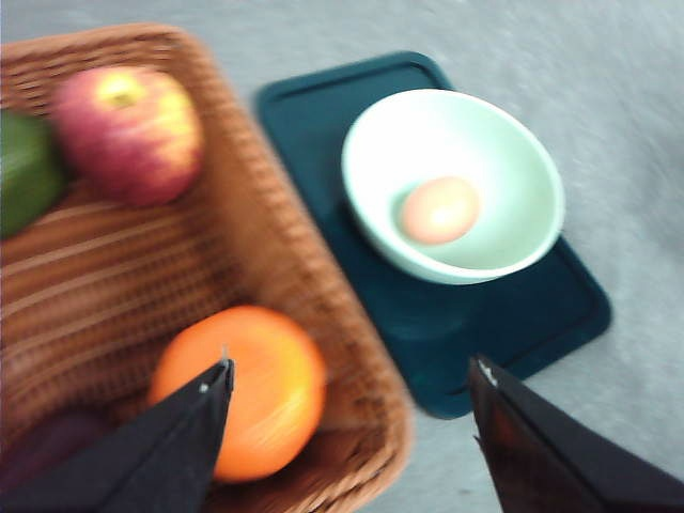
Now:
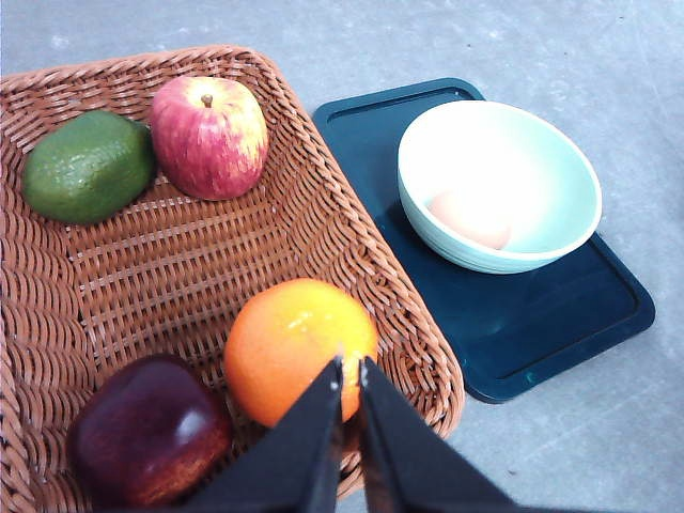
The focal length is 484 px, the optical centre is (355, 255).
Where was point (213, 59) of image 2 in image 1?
[131, 40]
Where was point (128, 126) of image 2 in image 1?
[34, 128]
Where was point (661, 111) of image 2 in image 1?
[629, 88]
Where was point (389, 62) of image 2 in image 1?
[342, 32]
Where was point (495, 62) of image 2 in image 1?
[458, 32]
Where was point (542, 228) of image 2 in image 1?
[500, 229]
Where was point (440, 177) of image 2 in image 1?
[395, 171]
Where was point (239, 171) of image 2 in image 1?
[165, 178]
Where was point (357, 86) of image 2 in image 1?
[306, 60]
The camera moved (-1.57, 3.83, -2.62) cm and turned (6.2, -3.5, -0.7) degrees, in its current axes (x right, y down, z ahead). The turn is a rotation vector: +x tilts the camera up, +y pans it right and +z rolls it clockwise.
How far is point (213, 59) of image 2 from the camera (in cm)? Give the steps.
Match in image 1: (131, 40)
Lens distortion: small
Corrected for the turn = (131, 40) rotated by (-6.2, 3.5, 0.7) degrees = (176, 102)
Disparity in y = 102 - 59 = 43 px
Pixels from centre = 102 - 255 = -153 px
Depth = (focal length * move down - pixels from centre * move ahead) / disparity = (484 * 3.83 - (-153) * (-2.62)) / 43 = (1853.72 - 400.86) / 43 = 1452.86 / 43 = 33.8 cm
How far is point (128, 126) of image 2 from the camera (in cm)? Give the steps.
Match in image 1: (34, 128)
Lens distortion: small
Corrected for the turn = (34, 128) rotated by (-6.2, 3.5, 0.7) degrees = (82, 183)
Disparity in y = 183 - 126 = 57 px
Pixels from centre = 183 - 255 = -72 px
Depth = (focal length * move down - pixels from centre * move ahead) / disparity = (484 * 3.83 - (-72) * (-2.62)) / 57 = (1853.72 - 188.64) / 57 = 1665.08 / 57 = 29.2 cm
